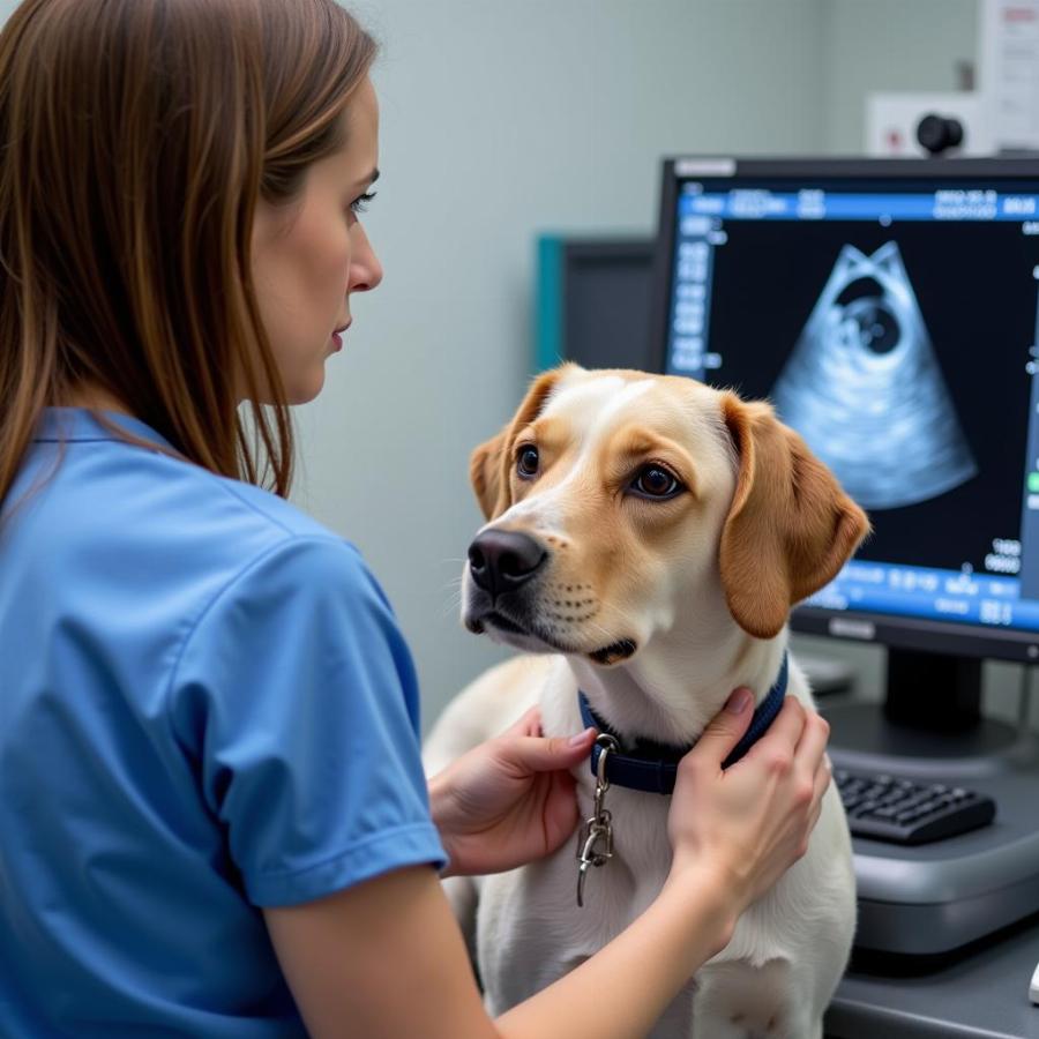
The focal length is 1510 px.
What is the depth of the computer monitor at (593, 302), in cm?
203.3
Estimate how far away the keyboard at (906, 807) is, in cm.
119.4
